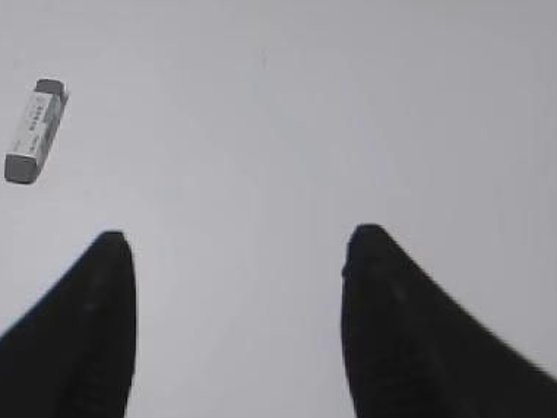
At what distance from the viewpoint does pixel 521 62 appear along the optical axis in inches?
16.87

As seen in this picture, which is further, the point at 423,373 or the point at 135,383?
the point at 135,383

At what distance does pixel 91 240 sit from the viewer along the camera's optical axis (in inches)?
14.02

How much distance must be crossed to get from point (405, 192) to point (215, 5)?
170 millimetres

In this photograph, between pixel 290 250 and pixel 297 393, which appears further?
pixel 290 250

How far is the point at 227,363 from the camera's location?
33.1 cm

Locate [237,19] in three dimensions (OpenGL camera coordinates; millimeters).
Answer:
(-25, 117, -434)

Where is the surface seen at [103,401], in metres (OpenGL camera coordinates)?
(-0.024, -0.026, -0.099)

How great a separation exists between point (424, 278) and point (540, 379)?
25mm

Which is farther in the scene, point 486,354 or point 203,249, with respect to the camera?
point 203,249

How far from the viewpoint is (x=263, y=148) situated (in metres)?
0.388

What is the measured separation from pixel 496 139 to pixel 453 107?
1.16 inches

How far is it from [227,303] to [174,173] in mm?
78

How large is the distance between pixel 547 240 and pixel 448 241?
0.050m

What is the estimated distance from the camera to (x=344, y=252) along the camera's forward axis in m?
0.361

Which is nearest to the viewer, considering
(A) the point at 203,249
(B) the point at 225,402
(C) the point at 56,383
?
(C) the point at 56,383

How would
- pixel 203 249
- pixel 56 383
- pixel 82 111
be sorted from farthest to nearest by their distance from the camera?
1. pixel 82 111
2. pixel 203 249
3. pixel 56 383

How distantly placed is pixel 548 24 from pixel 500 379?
41.5 centimetres

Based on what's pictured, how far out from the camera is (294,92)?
16.07 inches

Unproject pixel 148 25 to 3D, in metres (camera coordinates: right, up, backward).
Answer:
(-0.080, 0.112, -0.429)

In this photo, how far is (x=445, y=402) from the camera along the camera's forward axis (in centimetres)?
7.6

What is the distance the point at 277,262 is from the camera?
35.6cm

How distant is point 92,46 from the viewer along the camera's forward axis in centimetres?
41.8
